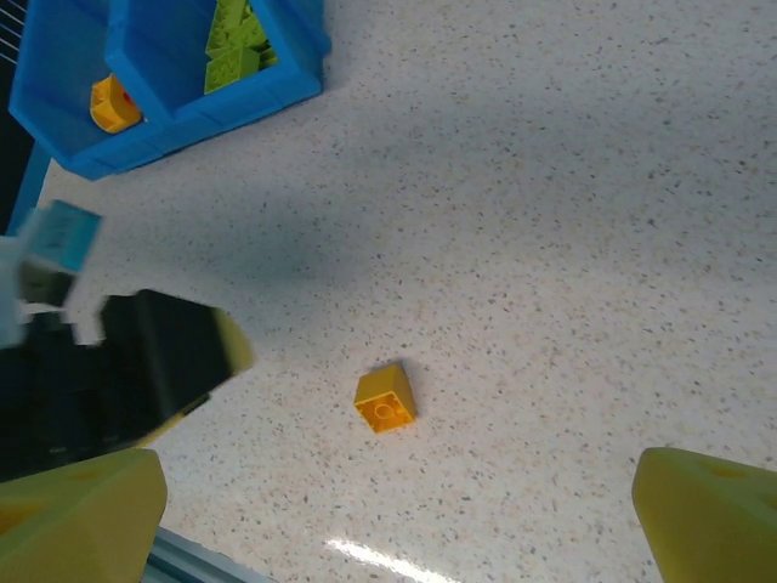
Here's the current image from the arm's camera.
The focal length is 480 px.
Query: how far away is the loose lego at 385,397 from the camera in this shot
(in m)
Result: 0.325 metres
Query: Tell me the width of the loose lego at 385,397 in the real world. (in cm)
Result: 3.9 centimetres
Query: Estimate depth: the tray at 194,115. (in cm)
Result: 42.8 centimetres
